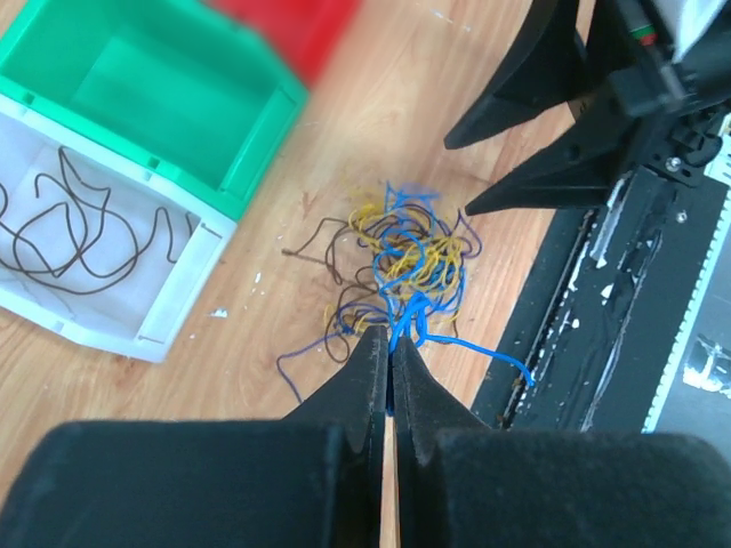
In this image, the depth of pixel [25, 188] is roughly 40.0 cm.
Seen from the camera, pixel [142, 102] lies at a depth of 41.7 cm.
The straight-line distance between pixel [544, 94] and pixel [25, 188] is 39.1 cm.
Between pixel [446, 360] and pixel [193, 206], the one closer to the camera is pixel [193, 206].
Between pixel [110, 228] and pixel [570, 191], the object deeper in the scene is pixel [110, 228].
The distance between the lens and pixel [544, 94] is 27.8 cm.
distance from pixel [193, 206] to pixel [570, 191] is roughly 25.1 cm
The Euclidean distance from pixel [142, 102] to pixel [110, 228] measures 10.9 cm.
